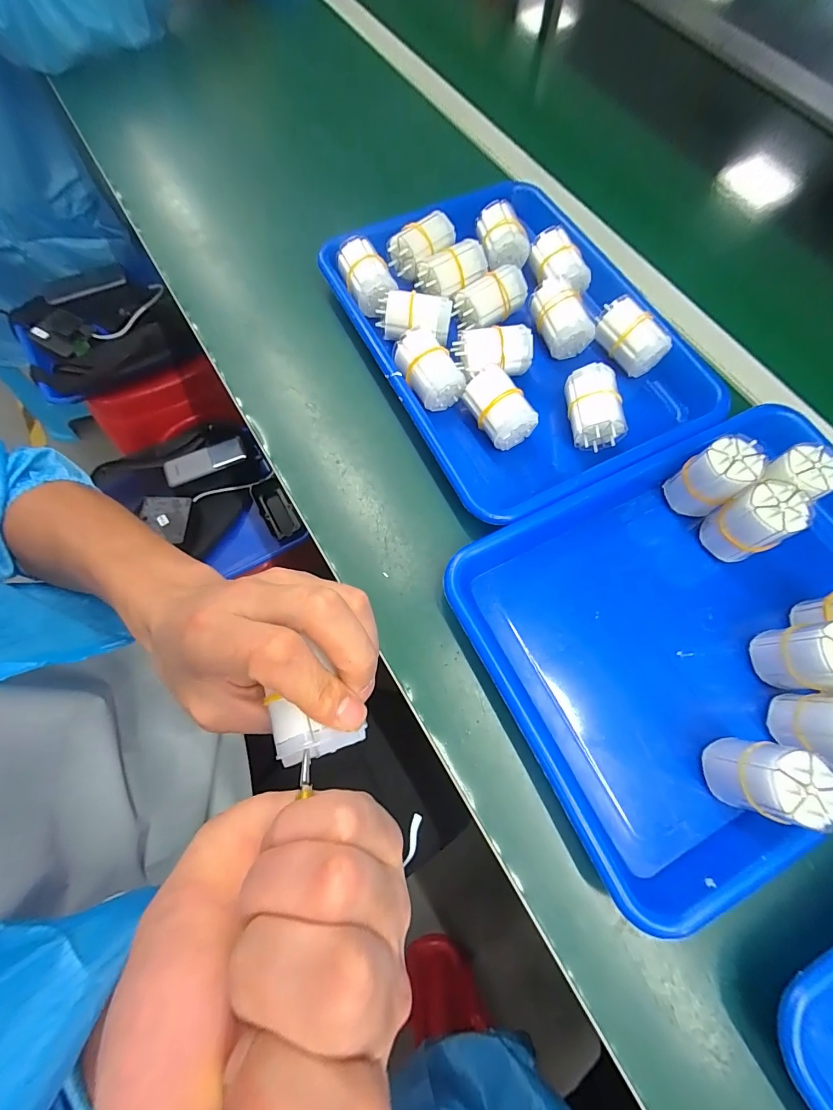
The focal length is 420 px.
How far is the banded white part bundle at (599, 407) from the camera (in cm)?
34.0
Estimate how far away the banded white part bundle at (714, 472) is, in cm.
30.8
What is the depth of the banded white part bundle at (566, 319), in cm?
37.0
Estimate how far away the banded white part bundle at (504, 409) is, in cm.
33.5
